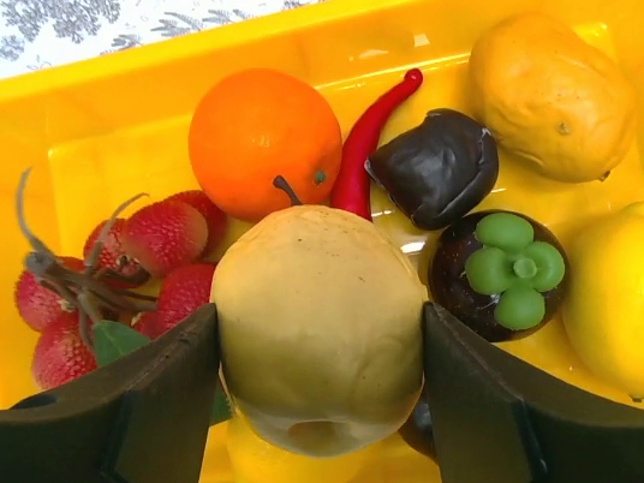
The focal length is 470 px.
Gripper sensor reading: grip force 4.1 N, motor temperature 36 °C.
1. What depth does the camera see the tan pear-like fruit seen at (x=317, y=322) at? Use a full sentence.
The camera is 12.1 cm from the tan pear-like fruit seen at (x=317, y=322).
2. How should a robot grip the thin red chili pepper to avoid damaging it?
Gently, across its middle
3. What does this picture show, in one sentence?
A robot-style gripper is grasping a piece of fruit over a yellow container of assorted fruits and vegetables, which may be artificial.
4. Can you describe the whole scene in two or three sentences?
A dark two-fingered gripper holds a round, tan fruit with a short dark stem above a yellow bin. In the bin are an orange, a red chili pepper, a bunch of bumpy red fruits, several yellow fruits and some dark purple pieces. A white surface with a grey leafy pattern shows at the top left.
5. Distance of the surface at (x=373, y=424) from the lens? Tell me briefly.
Estimated at 12.9 cm.
6. What's the straight distance from the lemon seen at (x=639, y=292) over to the tan pear-like fruit seen at (x=317, y=322)? Tell me briefly.
Somewhere around 15.8 cm.
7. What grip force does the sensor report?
4.1 N
8. How much distance separates the camera from the surface at (x=278, y=129)? Tell me briefly.
Roughly 21.3 cm from the viewpoint.
